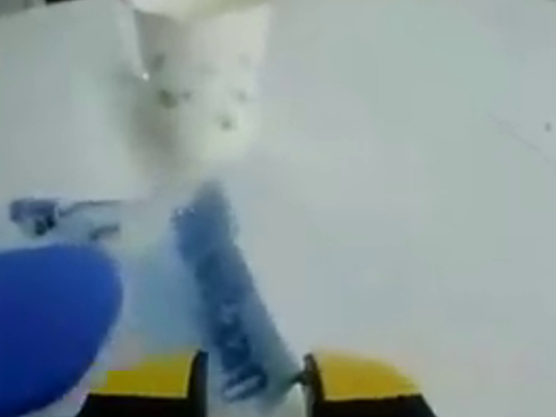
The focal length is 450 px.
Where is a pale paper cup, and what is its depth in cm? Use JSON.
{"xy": [203, 30], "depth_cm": 19.2}
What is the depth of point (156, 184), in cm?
21.5
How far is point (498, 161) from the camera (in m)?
0.236
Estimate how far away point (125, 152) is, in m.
0.237
